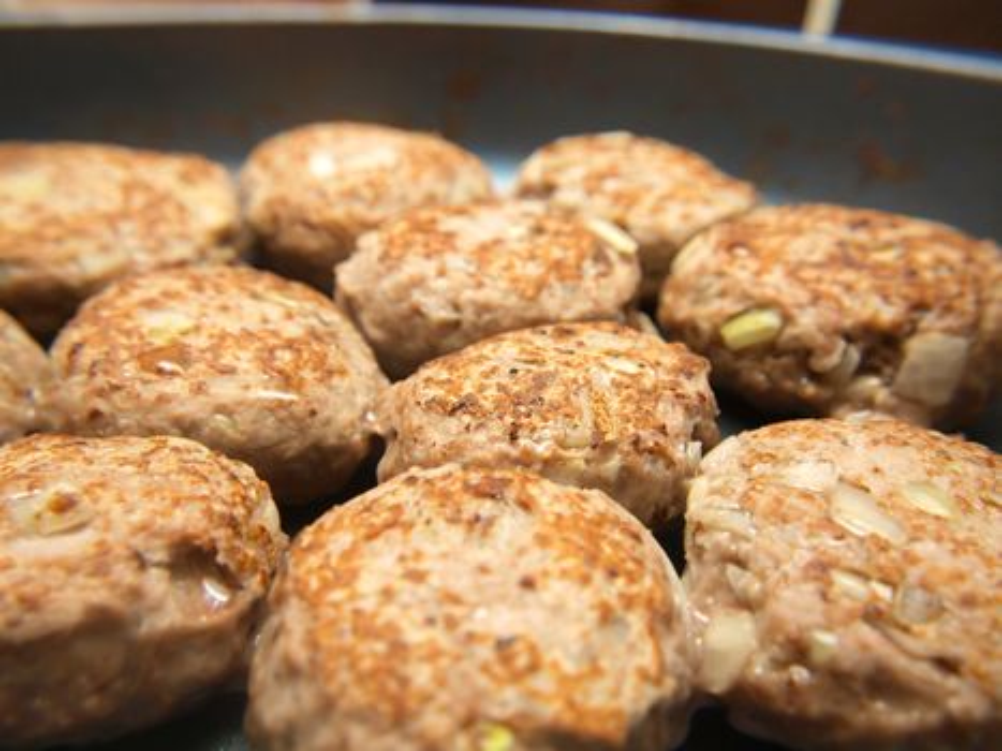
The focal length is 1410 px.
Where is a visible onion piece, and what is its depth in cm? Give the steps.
Pixel: (50, 511)
Edges: (7, 507), (93, 513)
Size in pixels = √((93 - 7)² + (513 - 507)²) = 86 px
True size ≈ 1.1 cm
Depth = focal length × true size / size in pixels = 1410 × 1.1 / 86 = 18.0 cm
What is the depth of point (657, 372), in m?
0.214
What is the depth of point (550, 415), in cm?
20.4
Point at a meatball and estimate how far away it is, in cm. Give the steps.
Pixel: (563, 410)
Edges: (382, 402), (713, 419)
Size in pixels = √((713 - 382)² + (419 - 402)²) = 331 px
True size ≈ 4.9 cm
Depth = focal length × true size / size in pixels = 1410 × 4.9 / 331 = 20.9 cm
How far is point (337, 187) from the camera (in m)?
0.262
